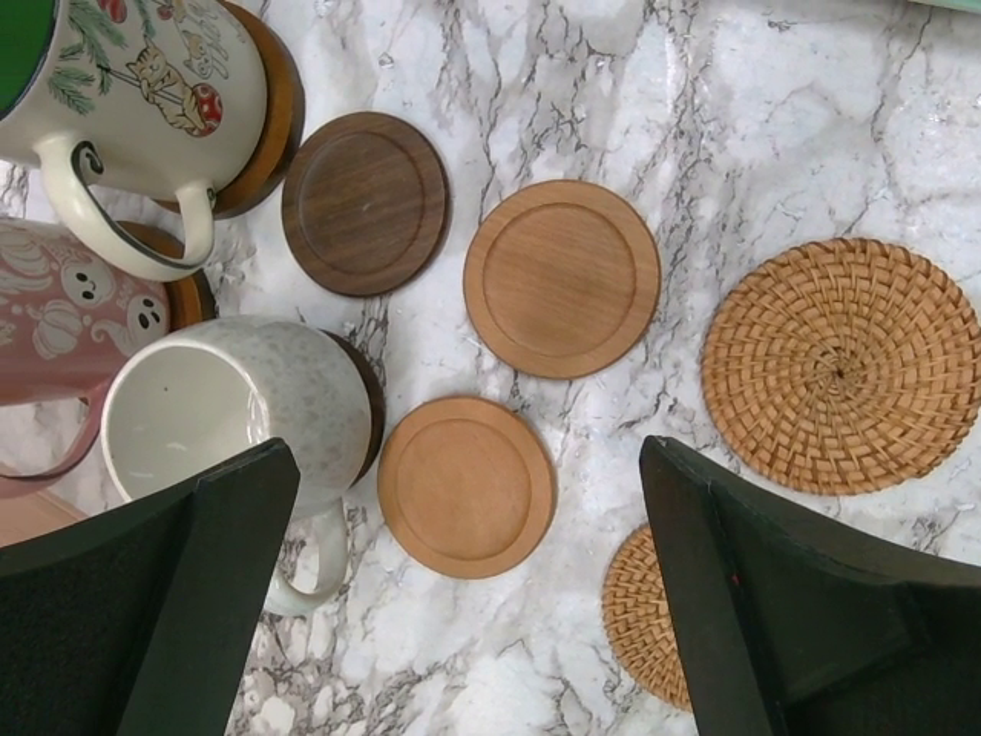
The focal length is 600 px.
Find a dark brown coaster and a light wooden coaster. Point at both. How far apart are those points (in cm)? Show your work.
Dark brown coaster: pixel (365, 203), depth ≈ 29.4 cm
Light wooden coaster: pixel (465, 485), depth ≈ 29.2 cm
Offset across the image ≈ 14.6 cm
Depth offset = 29.4 - 29.2 = 0.2 cm
Total distance = √(offset across the image² + depth offset²) = √(14.6² + 0.2²) = 14.6 cm
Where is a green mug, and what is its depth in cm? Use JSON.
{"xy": [138, 77], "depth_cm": 22.6}
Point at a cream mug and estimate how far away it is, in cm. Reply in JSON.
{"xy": [207, 414], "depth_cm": 28.4}
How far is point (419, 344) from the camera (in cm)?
29.9
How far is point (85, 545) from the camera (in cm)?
8.1
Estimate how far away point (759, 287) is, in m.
0.252
